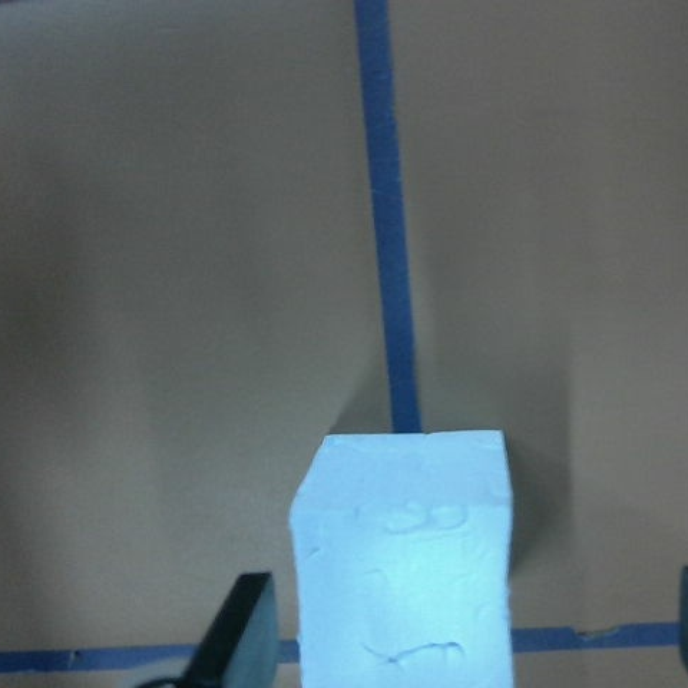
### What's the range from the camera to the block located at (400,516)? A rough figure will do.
17 cm.

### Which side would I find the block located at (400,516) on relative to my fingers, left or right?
Left, I think.

